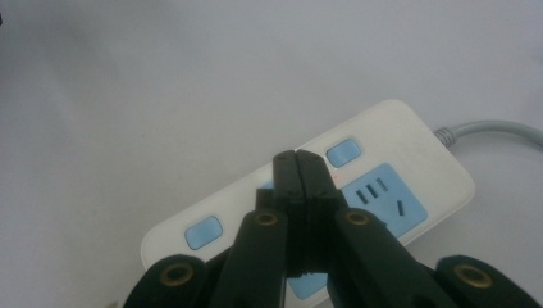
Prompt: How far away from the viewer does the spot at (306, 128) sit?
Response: The distance between the lens and the spot at (306, 128) is 0.191 meters.

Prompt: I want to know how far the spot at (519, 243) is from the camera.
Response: Seen from the camera, the spot at (519, 243) lies at a depth of 0.158 meters.

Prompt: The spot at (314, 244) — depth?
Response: The camera is separated from the spot at (314, 244) by 0.080 meters.

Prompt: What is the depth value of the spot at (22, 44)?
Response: The spot at (22, 44) is at a depth of 0.227 meters.

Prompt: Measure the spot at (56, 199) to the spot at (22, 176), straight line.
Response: The vector from the spot at (56, 199) to the spot at (22, 176) has a length of 0.032 meters.

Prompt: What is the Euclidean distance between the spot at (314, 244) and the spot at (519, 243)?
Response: The distance of the spot at (314, 244) from the spot at (519, 243) is about 0.154 meters.

